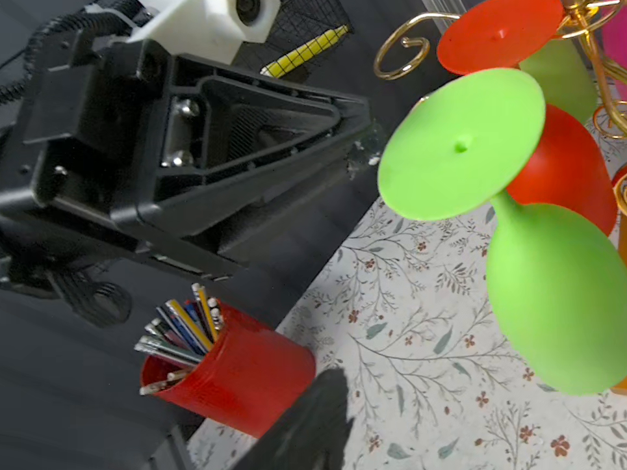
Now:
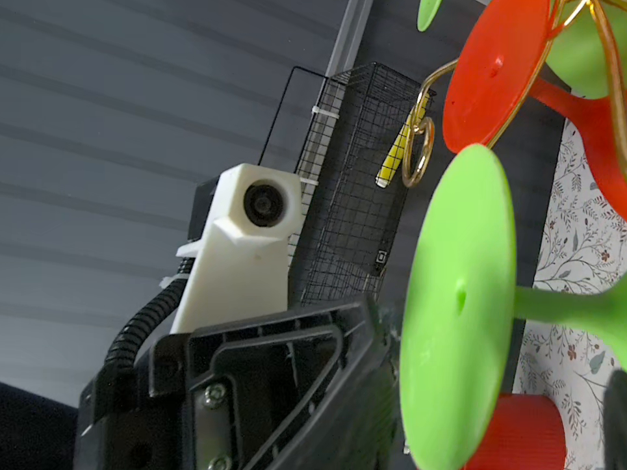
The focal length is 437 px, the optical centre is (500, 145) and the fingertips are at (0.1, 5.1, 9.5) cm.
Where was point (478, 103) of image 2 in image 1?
[475, 50]
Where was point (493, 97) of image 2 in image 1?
[491, 52]
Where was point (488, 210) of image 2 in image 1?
[519, 109]
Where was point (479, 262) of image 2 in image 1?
[500, 130]
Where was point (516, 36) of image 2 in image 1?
[524, 25]
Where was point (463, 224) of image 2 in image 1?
[483, 110]
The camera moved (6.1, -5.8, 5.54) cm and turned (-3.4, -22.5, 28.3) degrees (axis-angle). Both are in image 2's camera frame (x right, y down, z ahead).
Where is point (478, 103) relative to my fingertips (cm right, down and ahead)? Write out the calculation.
Match in image 1: (475, 50)
Lens distortion: small
Corrected for the turn = (475, 50) rotated by (3.4, 22.5, -28.3) degrees = (593, 1)
Shift in x = 593 - 478 = 115 px
Pixels from centre = 593 - 500 = 93 px
Depth = (focal length * move right - pixels from centre * move ahead) / shift = (437 * 6.1 - 93 * 5.54) / 115 = (2665.7 - 515.22) / 115 = 2150.48 / 115 = 18.7 cm
Right of the camera = (x - centre x) * depth / focal length = (478 - 500) * 18.7 / 437 = -0.9 cm
Down from the camera = (y - centre y) * depth / focal length = (103 - 145) * 18.7 / 437 = -1.8 cm
From the fingertips = (right, down, depth) - fingertips = (-0.9, -1.8, 18.7) - (0.1, 5.1, 9.5) = (-1.0, -6.9, 9.2) cm
Between the fingers? no
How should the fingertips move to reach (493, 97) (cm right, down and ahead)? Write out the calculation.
Match in image 1: (491, 52)
Lens distortion: small
Corrected for the turn = (491, 52) rotated by (3.4, 22.5, -28.3) degrees = (610, -7)
Shift in x = 610 - 493 = 117 px
Pixels from centre = 610 - 500 = 110 px
Depth = (focal length * move right - pixels from centre * move ahead) / shift = (437 * 6.1 - 110 * 5.54) / 117 = (2665.7 - 609.4) / 117 = 2056.3 / 117 = 17.6 cm
Right of the camera = (x - centre x) * depth / focal length = (493 - 500) * 17.6 / 437 = -0.3 cm
Down from the camera = (y - centre y) * depth / focal length = (97 - 145) * 17.6 / 437 = -1.9 cm
From the fingertips = (right, down, depth) - fingertips = (-0.3, -1.9, 17.6) - (0.1, 5.1, 9.5) = (-0.4, -7.0, 8.1) cm
Between the fingers? no
